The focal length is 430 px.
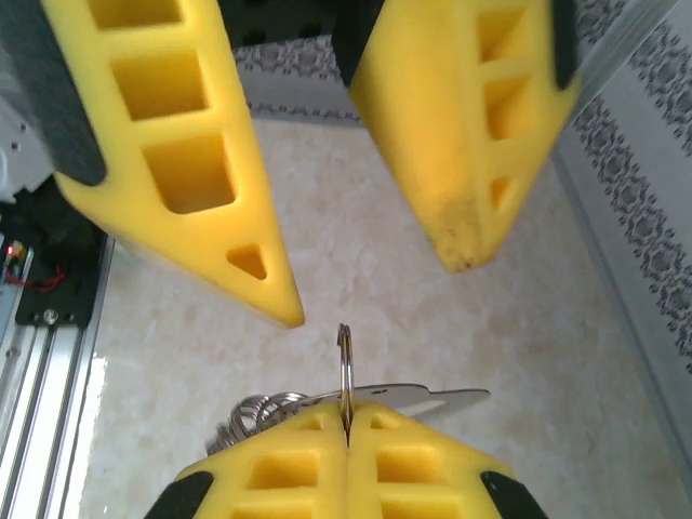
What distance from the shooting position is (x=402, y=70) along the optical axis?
8.6cm

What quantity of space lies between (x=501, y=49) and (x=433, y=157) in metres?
0.023

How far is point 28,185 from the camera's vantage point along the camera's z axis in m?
0.367

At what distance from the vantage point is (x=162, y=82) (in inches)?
2.34

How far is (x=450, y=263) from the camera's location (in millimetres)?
88

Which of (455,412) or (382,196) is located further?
(382,196)

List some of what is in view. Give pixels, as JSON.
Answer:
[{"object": "keyring", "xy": [344, 363]}]

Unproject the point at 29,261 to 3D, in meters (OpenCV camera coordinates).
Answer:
(-0.367, -0.003, 0.488)

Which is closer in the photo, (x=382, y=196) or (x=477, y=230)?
(x=477, y=230)

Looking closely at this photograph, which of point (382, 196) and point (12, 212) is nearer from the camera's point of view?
point (12, 212)

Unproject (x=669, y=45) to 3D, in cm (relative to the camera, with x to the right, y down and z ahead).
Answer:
(46.8, -31.6, 61.0)

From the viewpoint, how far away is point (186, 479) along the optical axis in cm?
6.3

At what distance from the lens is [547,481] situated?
1.630 feet

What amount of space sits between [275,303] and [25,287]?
53.1cm

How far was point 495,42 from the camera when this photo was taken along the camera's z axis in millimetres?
77

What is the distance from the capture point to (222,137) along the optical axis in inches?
2.37

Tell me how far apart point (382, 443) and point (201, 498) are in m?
0.030

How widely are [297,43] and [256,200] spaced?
672 millimetres
